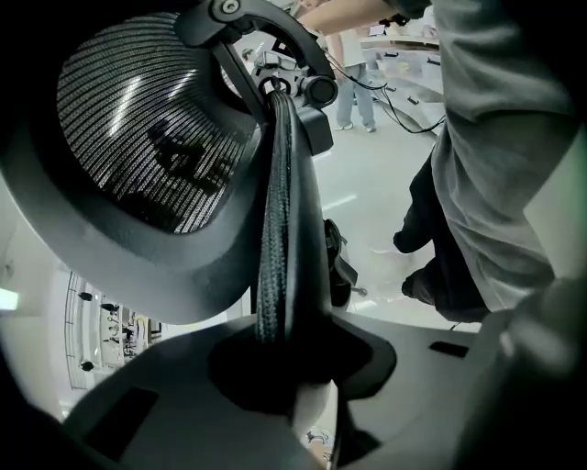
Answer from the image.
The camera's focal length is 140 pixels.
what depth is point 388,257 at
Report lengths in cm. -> I'd estimate 94.8 centimetres.
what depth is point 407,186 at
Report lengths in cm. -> I'd estimate 95.8 centimetres.
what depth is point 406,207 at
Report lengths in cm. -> I'd estimate 93.7 centimetres.
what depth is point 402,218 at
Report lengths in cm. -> I'd estimate 94.4 centimetres.
